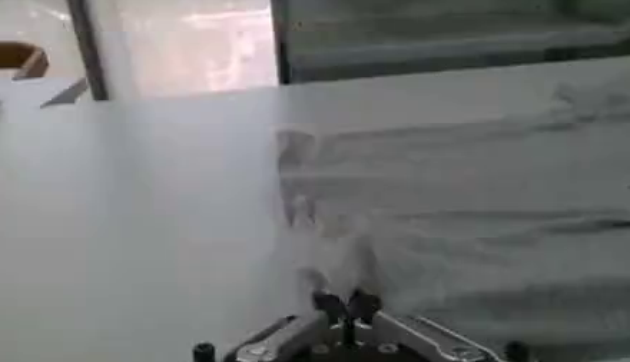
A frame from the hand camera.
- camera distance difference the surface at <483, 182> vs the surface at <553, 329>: 6 in.
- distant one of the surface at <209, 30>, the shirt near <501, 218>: The surface at <209, 30>.
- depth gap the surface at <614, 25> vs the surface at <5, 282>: 39 in.
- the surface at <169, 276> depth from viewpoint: 11 in.
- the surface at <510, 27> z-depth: 53 in.
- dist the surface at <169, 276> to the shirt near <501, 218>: 9 in.
